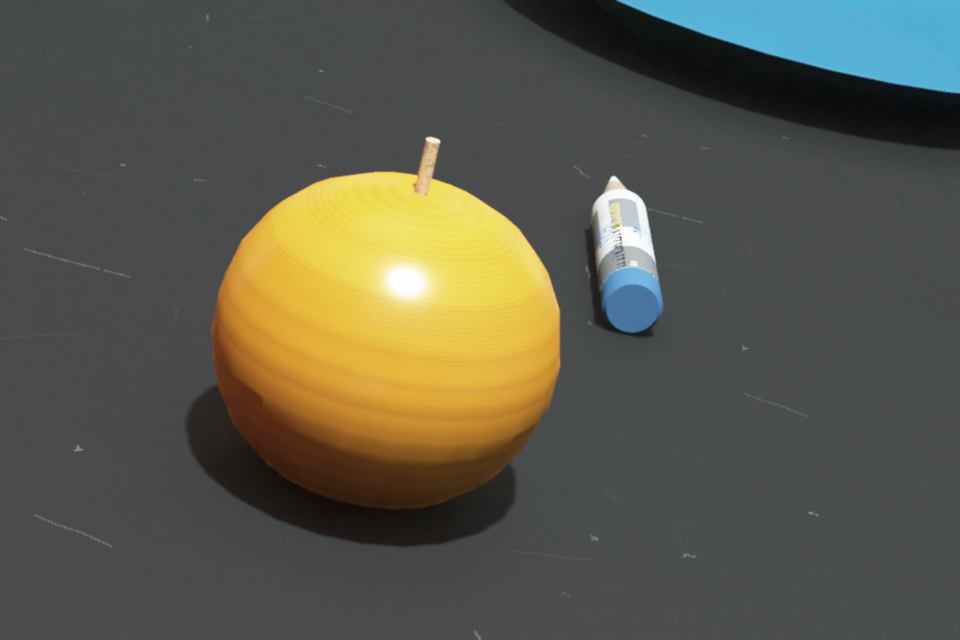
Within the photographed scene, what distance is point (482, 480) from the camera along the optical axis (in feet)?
1.26

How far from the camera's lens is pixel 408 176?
39.1cm

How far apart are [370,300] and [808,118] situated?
1.166 feet

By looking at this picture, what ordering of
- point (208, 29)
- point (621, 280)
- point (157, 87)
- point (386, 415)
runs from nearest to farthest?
point (386, 415) → point (621, 280) → point (157, 87) → point (208, 29)

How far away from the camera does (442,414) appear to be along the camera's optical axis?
366 millimetres

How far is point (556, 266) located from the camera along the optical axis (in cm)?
52.4

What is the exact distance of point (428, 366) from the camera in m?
0.36

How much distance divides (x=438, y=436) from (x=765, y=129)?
0.33 meters

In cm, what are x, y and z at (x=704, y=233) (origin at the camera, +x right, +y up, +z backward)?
(6.0, 2.3, -57.0)

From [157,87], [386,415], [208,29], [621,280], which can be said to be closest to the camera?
[386,415]

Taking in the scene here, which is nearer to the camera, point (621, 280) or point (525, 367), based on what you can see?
point (525, 367)

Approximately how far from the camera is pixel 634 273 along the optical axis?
493 mm

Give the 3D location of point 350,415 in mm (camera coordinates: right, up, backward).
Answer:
(-22, -16, -364)

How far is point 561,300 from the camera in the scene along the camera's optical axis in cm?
50.6

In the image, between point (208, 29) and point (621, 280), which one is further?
point (208, 29)

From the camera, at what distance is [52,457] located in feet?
1.27

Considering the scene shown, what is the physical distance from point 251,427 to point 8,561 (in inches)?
1.96

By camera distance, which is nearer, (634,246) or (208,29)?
(634,246)

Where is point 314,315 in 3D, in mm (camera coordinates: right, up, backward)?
(-28, 1, -364)

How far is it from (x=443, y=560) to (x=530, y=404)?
0.03 meters

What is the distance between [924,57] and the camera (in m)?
0.78

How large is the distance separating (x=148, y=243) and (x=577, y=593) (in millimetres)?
149

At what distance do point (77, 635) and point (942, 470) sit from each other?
210 mm
